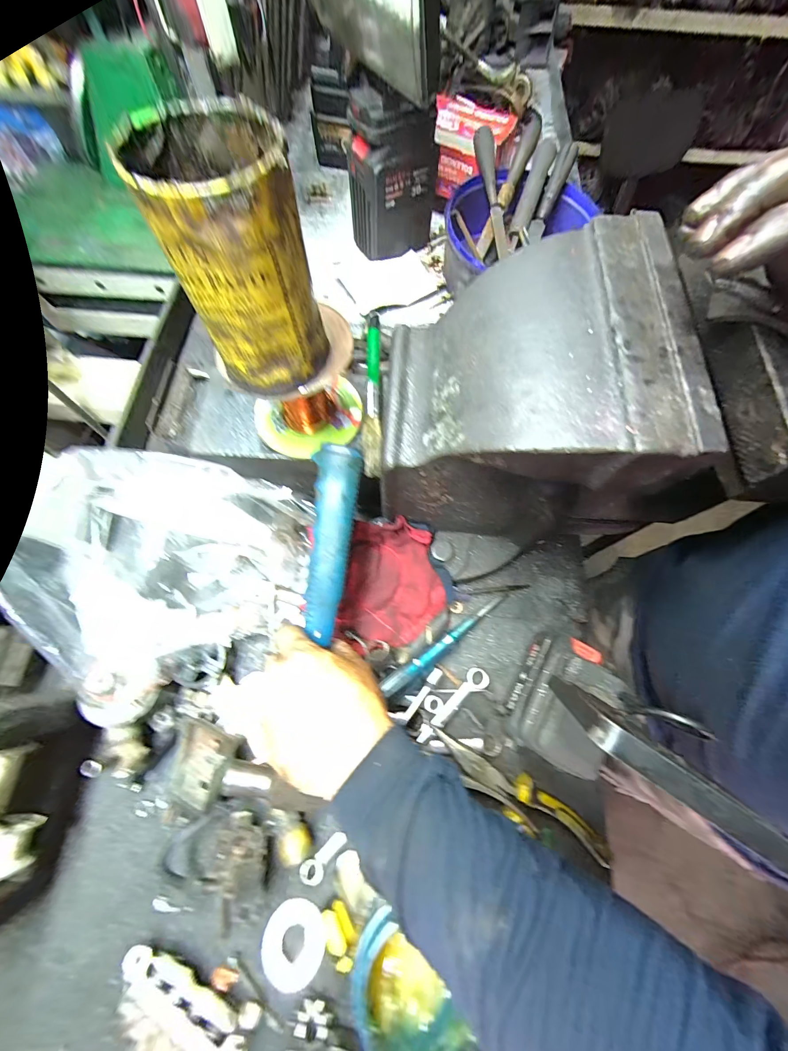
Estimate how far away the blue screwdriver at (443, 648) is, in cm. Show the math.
Edge pixels: (380, 687), (505, 596)
Real size across the view ≈ 17.0 cm
Size in pixels = √((505 − 380)² + (687 − 596)²) = 155 px
Focal length ≈ 350 px
Distance = focal length × real size ÷ size in pixels = 350 × 17.0 ÷ 155 = 38.4 cm
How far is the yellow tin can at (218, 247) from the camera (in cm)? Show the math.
Edge pixels: (166, 102), (316, 377)
Real size across the view ≈ 18.4 cm
Size in pixels = √((316 − 166)² + (377 − 102)²) = 313 px
Distance = focal length × real size ÷ size in pixels = 350 × 18.4 ÷ 313 = 20.6 cm
